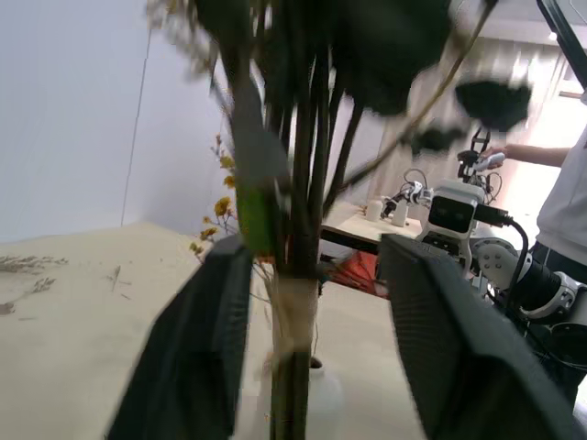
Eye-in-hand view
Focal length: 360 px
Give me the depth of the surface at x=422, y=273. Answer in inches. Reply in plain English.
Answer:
The distance from the camera to the surface at x=422, y=273 is 3.0 inches.
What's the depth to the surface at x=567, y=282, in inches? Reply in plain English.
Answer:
The camera is separated from the surface at x=567, y=282 by 16.5 inches.
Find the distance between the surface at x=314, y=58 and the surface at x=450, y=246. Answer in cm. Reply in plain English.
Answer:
The segment joining the surface at x=314, y=58 and the surface at x=450, y=246 has a length of 33.0 centimeters.
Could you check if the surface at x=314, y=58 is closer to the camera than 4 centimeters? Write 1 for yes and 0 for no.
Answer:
0
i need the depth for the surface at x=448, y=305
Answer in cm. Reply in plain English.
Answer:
The surface at x=448, y=305 has a depth from the camera of 6.7 centimeters.
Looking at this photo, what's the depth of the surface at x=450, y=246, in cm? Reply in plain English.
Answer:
The surface at x=450, y=246 sits 37.8 centimeters from the camera.
